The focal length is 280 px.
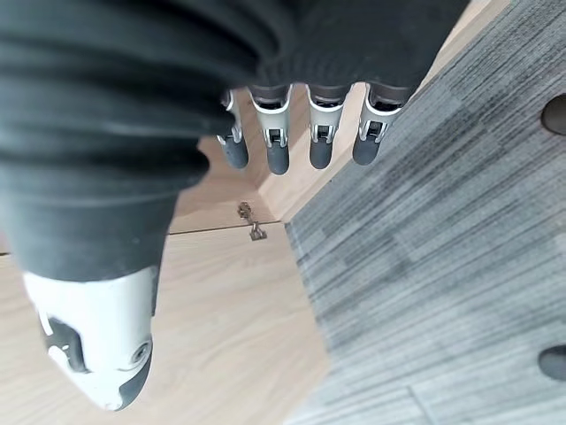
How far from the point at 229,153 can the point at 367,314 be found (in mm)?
659

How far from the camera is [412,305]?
63.8cm

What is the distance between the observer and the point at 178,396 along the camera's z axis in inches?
16.03

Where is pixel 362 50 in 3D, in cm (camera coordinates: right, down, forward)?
(2.1, -4.0, 6.3)

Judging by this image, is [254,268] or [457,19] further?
[254,268]

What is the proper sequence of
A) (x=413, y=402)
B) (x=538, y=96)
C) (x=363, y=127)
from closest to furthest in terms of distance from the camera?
(x=363, y=127)
(x=538, y=96)
(x=413, y=402)

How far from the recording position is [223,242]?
574mm

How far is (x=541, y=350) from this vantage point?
51.2cm

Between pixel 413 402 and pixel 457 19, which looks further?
pixel 413 402

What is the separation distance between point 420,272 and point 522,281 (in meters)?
0.171

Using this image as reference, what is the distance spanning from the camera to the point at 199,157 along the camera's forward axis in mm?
61

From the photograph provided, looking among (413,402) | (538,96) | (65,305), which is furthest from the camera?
(413,402)

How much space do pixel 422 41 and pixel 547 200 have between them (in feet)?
2.060

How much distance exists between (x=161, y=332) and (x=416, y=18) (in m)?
0.454

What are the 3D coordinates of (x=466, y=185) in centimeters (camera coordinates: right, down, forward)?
(39.6, -8.1, 55.9)

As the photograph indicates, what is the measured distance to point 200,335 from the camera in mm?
465

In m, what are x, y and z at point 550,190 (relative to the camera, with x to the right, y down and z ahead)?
(0.498, -0.062, 0.487)

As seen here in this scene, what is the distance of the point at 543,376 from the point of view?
20.22 inches

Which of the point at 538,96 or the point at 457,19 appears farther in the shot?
the point at 538,96

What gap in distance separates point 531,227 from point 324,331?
50.1 centimetres

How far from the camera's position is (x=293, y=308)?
2.236 feet

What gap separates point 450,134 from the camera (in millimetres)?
566

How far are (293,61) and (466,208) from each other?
0.637 m
